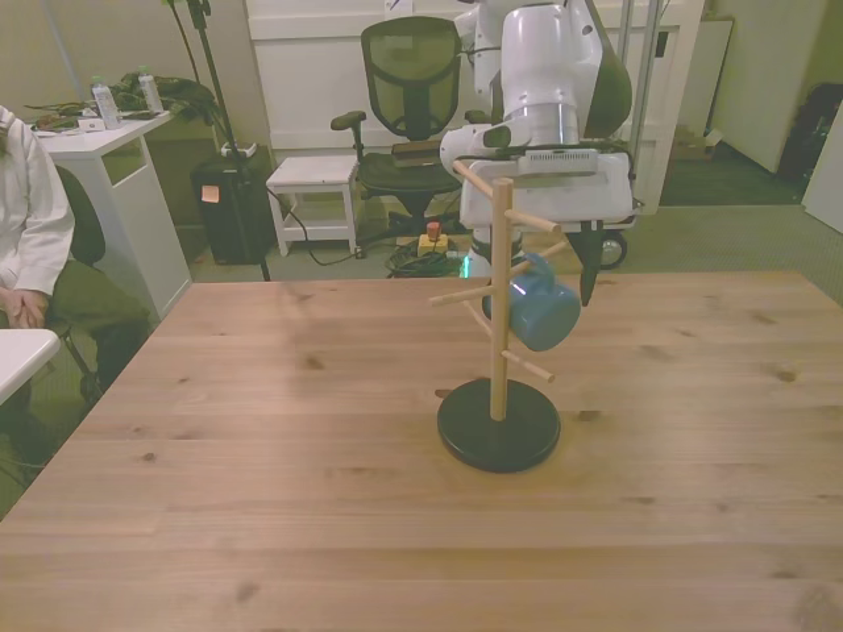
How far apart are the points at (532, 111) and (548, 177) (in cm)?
7.5
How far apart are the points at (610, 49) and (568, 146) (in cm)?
20.6
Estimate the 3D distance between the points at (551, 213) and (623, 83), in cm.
20.7
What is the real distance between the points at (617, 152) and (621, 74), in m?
0.114
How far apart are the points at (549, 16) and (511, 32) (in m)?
0.044
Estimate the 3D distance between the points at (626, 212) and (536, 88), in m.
0.174
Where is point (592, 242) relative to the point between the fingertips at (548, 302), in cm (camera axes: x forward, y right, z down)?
-1.0, 4.8, -6.9
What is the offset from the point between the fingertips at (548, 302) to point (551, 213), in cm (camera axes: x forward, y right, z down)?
-1.8, -0.1, -10.2
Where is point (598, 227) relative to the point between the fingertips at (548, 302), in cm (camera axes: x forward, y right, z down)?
-1.0, 5.6, -8.8
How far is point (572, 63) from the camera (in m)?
0.581
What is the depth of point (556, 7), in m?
0.579
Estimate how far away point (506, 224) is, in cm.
60.3
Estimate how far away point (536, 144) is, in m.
0.574
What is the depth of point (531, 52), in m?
0.574
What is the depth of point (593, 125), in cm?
67.0
